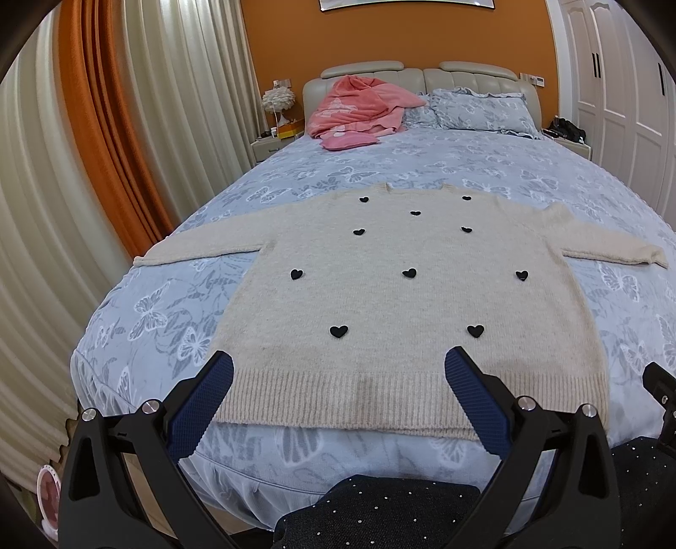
**The point at column 142, row 198 and the point at column 289, row 104: distance in cm? Return JSON.**
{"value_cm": 148.9}

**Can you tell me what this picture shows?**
A bedroom seen from a gripper's camera, with a cream sweater spread out on a bed with a pale blue patterned cover, an orange wall behind it and long curtains to the left.

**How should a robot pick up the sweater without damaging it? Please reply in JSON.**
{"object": "cream sweater", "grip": "gently pinch a fold of the fabric", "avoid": "pulling on the black decorations or snagging the knit", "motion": "lift slowly"}

**How far away does the point at column 235, row 436 sit from the point where this was shot in cm? Return JSON.**
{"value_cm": 21.3}

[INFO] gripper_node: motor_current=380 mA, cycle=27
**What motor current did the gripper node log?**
The logged motor current was 380 mA.

**Estimate the real-world distance between the cream sweater seen at column 393, row 296 and the point at column 223, row 331. (Unit: cm) Return JSON.**
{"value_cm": 22.4}

**So how far away from us is the cream sweater seen at column 393, row 296 in this picture in cm? Return JSON.**
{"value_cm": 31.5}

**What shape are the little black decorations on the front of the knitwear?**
They are shaped like hearts.

